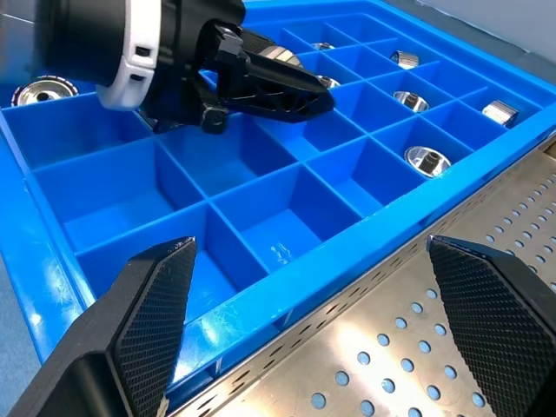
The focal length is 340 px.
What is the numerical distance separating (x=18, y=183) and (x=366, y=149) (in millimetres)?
186

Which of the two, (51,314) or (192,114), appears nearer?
(51,314)

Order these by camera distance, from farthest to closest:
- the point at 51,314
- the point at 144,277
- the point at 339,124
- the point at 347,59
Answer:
the point at 347,59
the point at 339,124
the point at 51,314
the point at 144,277

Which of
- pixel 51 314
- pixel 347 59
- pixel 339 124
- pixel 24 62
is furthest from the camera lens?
pixel 347 59

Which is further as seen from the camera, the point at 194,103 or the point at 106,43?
the point at 194,103

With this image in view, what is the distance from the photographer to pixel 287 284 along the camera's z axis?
0.125 meters

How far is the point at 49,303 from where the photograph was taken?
0.353 ft

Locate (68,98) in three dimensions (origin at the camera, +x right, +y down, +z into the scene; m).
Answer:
(-0.112, -0.060, 0.187)

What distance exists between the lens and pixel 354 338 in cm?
17.3

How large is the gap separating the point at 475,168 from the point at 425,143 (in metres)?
0.052

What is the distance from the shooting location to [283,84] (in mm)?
175

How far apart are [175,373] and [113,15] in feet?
0.426

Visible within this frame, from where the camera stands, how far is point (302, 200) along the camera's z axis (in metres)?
0.203

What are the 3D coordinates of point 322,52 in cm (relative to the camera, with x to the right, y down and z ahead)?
(4.3, -13.2, 29.2)

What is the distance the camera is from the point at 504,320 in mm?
72

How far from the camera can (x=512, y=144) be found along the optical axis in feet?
0.751

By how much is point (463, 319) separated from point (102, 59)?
15.5 cm

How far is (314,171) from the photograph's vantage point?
0.679 ft

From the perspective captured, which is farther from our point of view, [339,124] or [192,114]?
[339,124]

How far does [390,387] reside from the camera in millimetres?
162

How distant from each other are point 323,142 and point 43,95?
0.599 feet

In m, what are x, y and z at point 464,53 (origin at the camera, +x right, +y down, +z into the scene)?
(0.174, -0.140, 0.310)

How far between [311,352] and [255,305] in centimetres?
6.6
